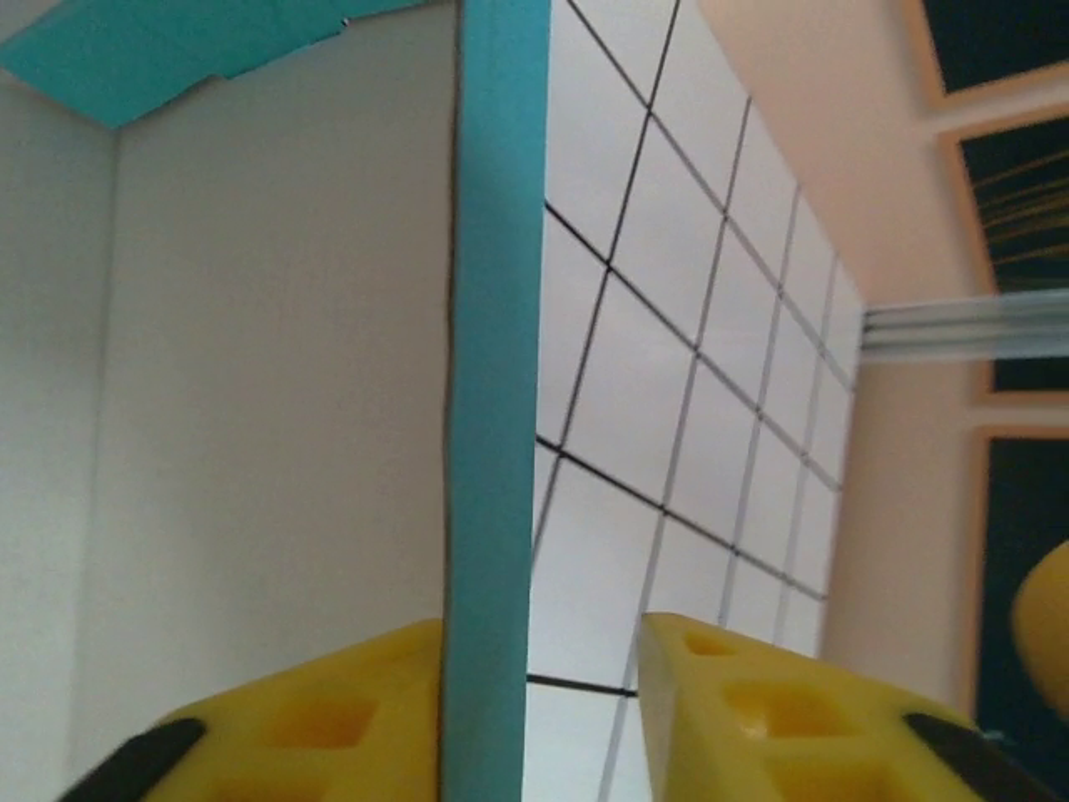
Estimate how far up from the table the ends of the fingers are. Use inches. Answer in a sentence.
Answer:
I'd estimate 5.4 inches.
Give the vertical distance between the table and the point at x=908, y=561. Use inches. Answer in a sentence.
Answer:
It's 2.1 inches up.
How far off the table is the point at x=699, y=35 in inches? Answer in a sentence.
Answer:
Its height is 0.0 inches.
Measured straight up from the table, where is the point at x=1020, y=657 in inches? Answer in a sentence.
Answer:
Its height is 5.4 inches.
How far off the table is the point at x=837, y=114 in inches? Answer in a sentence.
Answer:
It's 1.9 inches up.
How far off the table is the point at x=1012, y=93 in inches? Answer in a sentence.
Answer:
It's 5.7 inches up.
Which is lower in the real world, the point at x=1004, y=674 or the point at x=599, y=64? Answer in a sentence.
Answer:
It's the point at x=599, y=64.
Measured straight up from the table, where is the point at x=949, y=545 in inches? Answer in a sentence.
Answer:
Its height is 3.3 inches.
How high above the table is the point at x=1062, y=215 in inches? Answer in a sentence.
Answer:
Its height is 6.4 inches.
